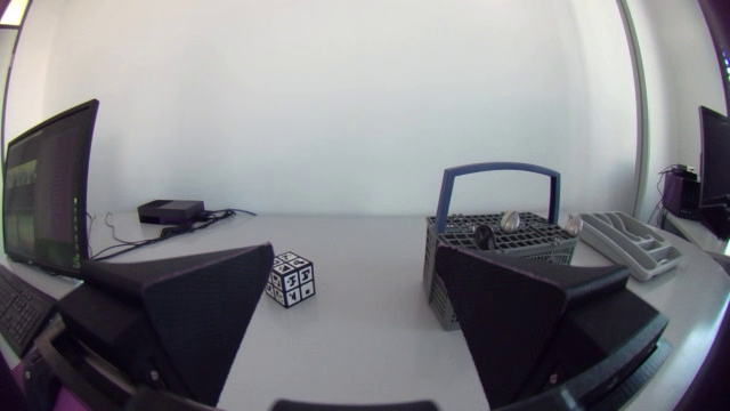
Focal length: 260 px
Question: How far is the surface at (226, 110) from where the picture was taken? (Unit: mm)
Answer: 766 mm

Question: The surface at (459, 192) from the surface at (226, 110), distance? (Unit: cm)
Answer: 81.8 cm

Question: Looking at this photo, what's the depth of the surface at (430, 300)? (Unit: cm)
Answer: 35.5 cm

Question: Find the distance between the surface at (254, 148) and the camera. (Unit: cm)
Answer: 79.0 cm

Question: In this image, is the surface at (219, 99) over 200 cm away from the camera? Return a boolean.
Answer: False

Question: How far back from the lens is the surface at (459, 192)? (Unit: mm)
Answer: 797 mm

